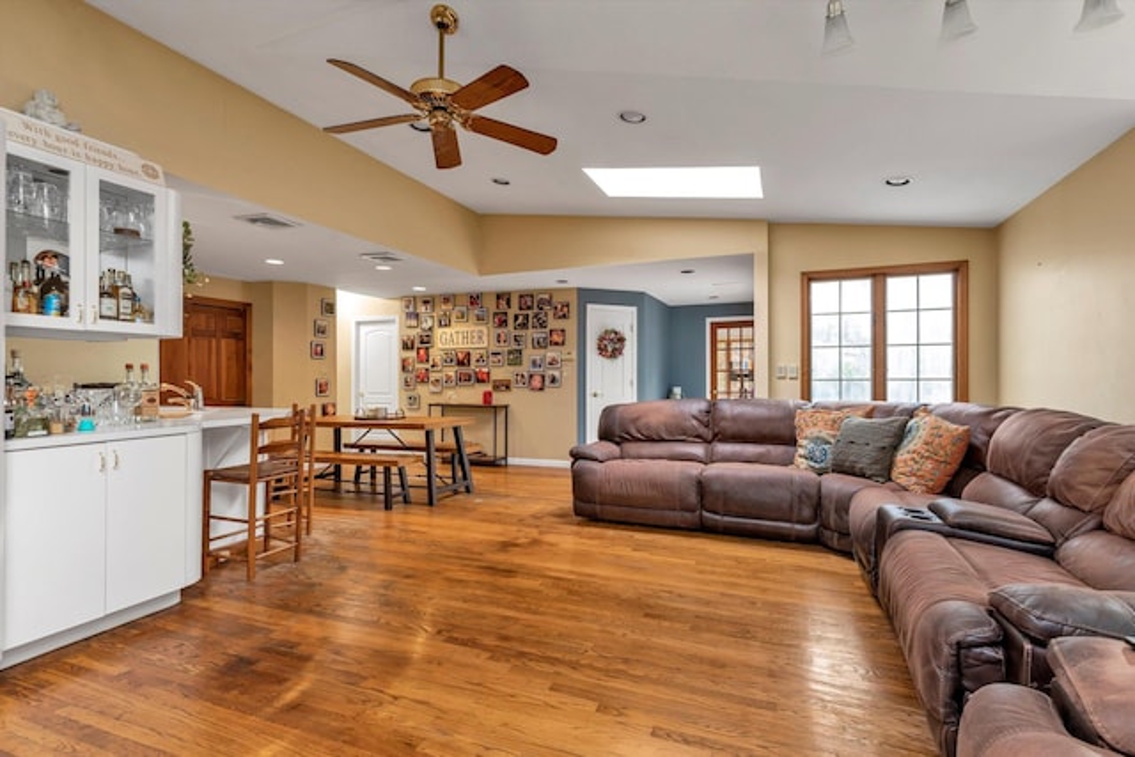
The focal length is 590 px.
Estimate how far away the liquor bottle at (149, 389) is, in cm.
313.7
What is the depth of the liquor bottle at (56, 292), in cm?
255.9
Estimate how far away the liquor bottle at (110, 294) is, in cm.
280.5
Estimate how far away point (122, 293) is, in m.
2.877
